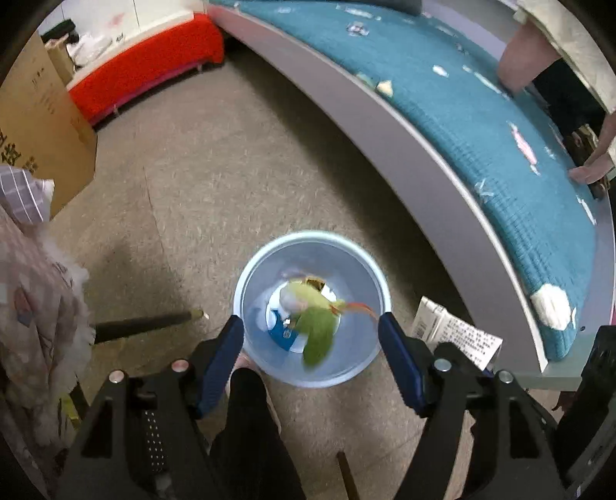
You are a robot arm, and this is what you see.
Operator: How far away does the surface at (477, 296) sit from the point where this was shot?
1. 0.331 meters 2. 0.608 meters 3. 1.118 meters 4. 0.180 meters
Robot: 1
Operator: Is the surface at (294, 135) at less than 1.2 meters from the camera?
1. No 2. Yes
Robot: 2
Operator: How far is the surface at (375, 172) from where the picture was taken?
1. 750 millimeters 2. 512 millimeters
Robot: 1
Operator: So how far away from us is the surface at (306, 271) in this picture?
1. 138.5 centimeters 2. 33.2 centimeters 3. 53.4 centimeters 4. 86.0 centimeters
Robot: 3
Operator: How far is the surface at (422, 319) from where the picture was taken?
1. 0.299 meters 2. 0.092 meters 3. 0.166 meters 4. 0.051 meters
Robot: 3
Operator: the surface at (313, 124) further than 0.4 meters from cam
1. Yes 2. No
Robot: 1
